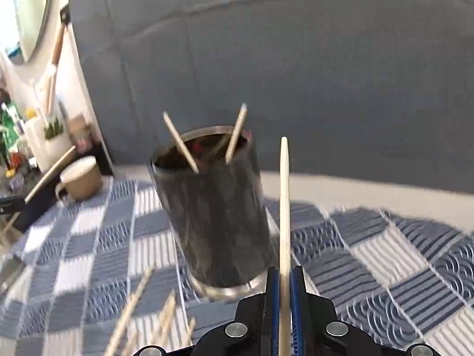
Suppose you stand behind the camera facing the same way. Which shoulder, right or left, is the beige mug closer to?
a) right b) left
b

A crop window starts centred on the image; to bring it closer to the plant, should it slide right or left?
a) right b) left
b

